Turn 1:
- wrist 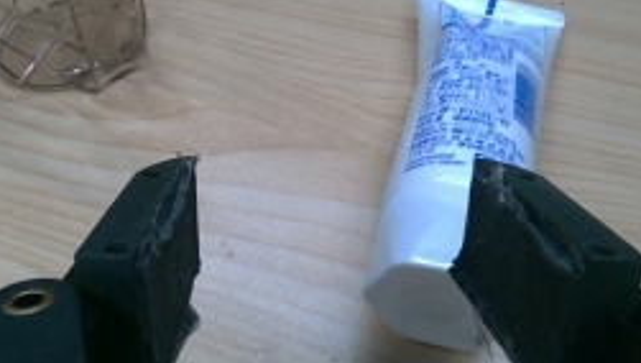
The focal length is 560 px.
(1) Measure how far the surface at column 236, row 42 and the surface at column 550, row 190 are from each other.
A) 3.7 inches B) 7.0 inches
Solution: B
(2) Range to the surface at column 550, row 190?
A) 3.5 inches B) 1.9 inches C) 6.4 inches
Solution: A
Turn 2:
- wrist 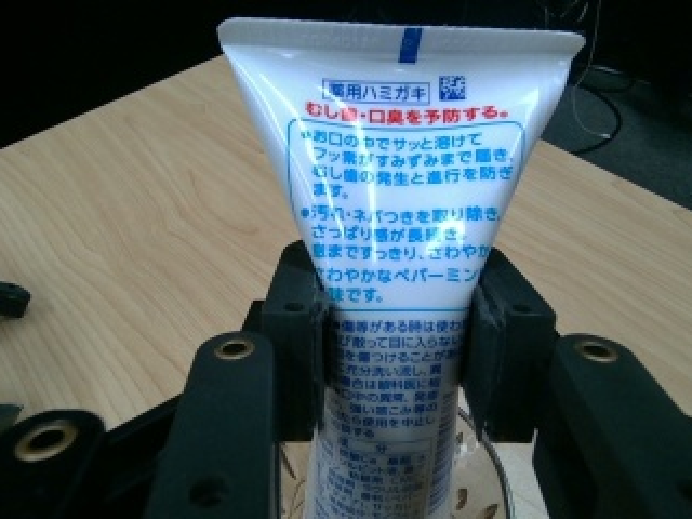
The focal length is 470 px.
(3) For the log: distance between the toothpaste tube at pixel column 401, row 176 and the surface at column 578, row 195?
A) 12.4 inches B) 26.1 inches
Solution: A
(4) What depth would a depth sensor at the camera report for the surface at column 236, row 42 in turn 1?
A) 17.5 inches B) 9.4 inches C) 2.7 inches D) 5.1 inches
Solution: B
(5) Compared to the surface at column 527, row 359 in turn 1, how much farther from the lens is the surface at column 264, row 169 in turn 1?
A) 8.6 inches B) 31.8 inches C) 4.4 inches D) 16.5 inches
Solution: C
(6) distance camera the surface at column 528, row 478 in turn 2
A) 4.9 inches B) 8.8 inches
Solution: B
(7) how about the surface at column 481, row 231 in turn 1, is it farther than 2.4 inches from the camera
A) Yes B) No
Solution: A
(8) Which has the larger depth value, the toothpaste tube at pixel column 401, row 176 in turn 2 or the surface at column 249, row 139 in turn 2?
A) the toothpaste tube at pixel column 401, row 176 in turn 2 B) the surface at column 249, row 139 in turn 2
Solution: B
